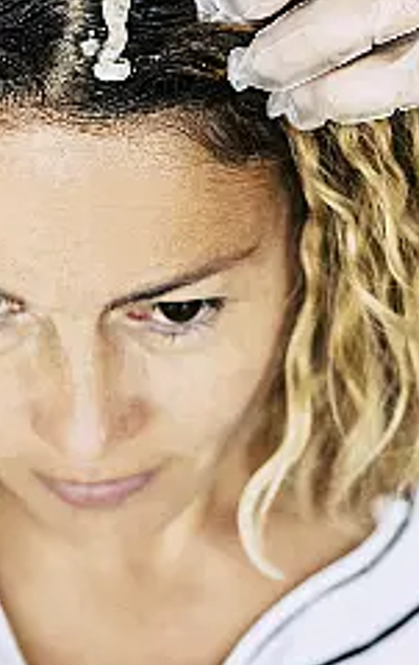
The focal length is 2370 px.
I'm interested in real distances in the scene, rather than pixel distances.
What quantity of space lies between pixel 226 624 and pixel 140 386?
0.60ft

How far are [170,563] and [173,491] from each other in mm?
60

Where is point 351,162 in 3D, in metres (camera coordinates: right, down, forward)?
(0.06, -0.07, 0.98)

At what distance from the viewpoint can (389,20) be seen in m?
0.83

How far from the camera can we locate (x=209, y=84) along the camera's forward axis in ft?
3.08

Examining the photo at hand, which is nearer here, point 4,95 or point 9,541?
point 4,95

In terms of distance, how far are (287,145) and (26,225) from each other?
0.38ft

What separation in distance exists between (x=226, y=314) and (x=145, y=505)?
14cm

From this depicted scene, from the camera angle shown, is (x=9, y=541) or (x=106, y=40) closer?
(x=106, y=40)

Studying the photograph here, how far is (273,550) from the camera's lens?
114 centimetres

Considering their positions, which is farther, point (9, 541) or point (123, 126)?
point (9, 541)

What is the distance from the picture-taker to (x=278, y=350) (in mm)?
1055

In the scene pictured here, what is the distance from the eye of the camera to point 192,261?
97cm

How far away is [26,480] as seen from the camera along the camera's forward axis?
1056mm

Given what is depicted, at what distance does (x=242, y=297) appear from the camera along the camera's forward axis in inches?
39.4

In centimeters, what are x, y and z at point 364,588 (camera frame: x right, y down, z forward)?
(7, 12, 111)

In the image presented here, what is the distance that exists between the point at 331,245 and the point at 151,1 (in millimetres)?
153

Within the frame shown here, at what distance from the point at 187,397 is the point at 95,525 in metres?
0.13

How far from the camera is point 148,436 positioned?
1.02m

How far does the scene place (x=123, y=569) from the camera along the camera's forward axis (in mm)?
1141

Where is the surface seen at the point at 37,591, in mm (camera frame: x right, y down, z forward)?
(-82, 124, 1131)
